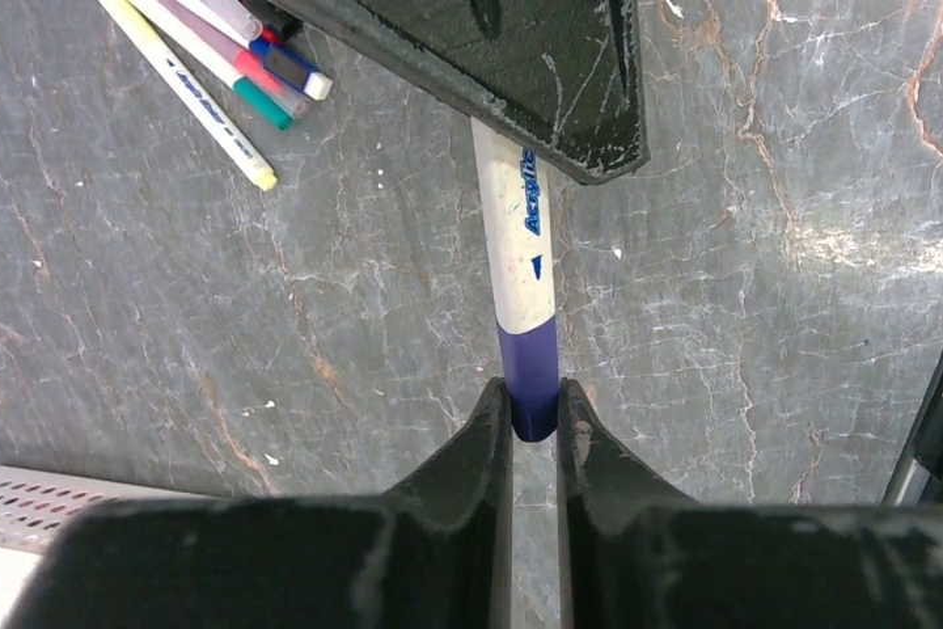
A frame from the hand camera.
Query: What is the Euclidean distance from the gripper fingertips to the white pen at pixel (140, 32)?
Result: 30.5 cm.
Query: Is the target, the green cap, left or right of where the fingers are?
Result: Left.
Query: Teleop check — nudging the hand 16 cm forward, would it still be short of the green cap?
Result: Yep.
